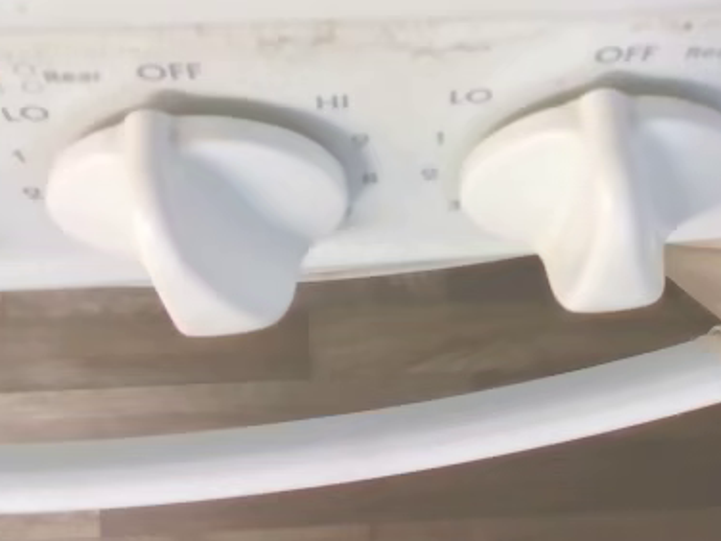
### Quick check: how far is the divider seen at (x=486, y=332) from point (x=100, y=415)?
I can't find the divider in this picture.

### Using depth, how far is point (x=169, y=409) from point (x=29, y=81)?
92.5 cm

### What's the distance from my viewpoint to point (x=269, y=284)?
20.1 cm

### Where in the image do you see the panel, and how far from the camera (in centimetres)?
(x=434, y=64), 17.5 cm

